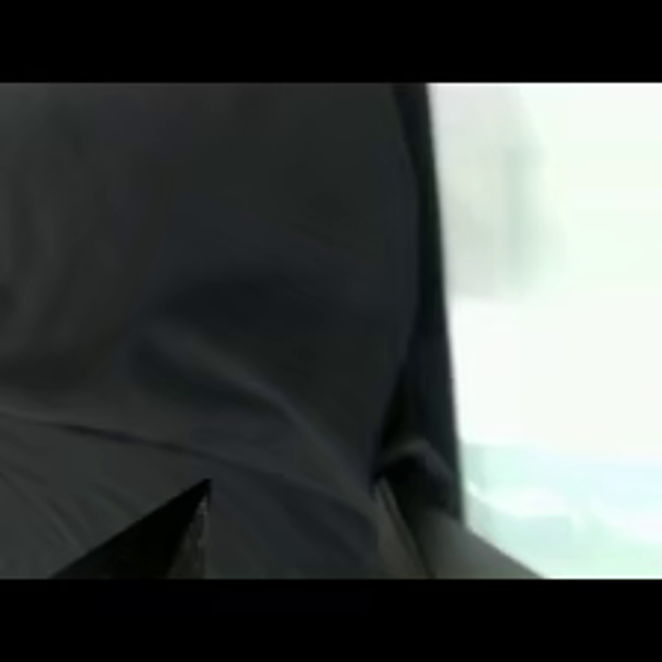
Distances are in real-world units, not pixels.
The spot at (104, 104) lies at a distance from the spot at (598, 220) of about 16.5cm.
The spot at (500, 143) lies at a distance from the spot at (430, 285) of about 4.4cm.
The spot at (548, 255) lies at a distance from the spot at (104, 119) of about 15.7cm.
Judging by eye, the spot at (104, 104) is 23.3cm from the camera.
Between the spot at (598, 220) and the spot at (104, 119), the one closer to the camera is the spot at (598, 220).
